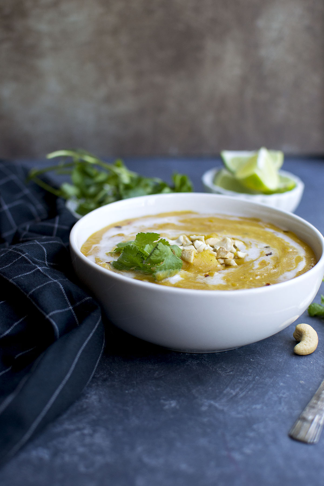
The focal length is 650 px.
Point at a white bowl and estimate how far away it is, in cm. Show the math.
Pixel: (263, 199)
Endpoints: (202, 183), (300, 198)
Size in pixels = sqrt((300 - 202)^2 + (198 - 183)^2) = 99 px
Real size ≈ 8.5 cm
Distance = focal length * real size / size in pixels = 650 * 8.5 / 99 = 55.8 cm
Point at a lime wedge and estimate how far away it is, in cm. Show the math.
Pixel: (246, 155)
Endpoints: (222, 159), (283, 157)
Size in pixels = sqrt((283 - 222)^2 + (159 - 157)^2) = 61 px
Real size ≈ 5.7 cm
Distance = focal length * real size / size in pixels = 650 * 5.7 / 61 = 60.7 cm
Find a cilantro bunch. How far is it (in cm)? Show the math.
Pixel: (101, 181)
Endpoints: (29, 174), (191, 188)
Size in pixels = sqrt((191 - 29)^2 + (188 - 174)^2) = 163 px
Real size ≈ 13.7 cm
Distance = focal length * real size / size in pixels = 650 * 13.7 / 163 = 54.6 cm
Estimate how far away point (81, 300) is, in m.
0.38
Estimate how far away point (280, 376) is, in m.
0.38
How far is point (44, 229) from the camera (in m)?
0.47
